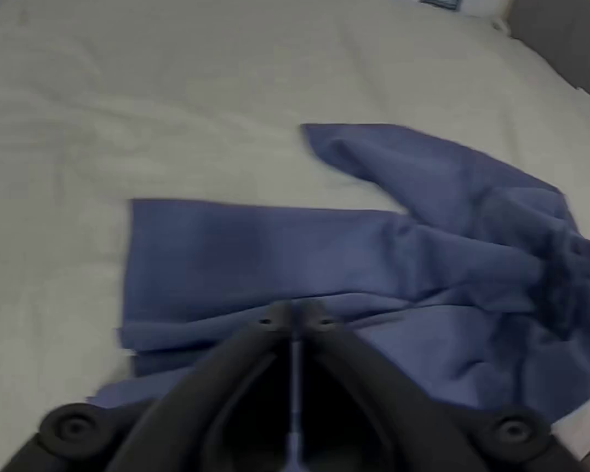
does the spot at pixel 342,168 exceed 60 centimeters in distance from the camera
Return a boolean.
False
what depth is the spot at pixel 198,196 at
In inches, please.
Estimated at 10.2 inches.
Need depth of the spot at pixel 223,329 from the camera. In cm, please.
18.8 centimeters, roughly.
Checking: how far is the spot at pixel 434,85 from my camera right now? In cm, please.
Roughly 44.0 centimeters from the viewpoint.
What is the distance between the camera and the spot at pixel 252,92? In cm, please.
The spot at pixel 252,92 sits about 34.9 centimeters away.
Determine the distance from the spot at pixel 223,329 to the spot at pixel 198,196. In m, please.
roughly 0.123 meters
